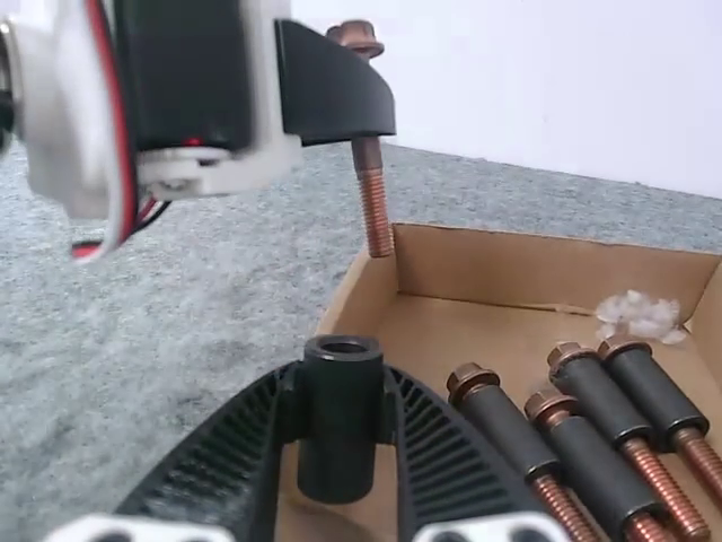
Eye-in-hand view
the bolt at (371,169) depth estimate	0.143 metres.
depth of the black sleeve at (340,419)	0.116 metres.
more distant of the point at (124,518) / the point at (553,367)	The point at (553,367).
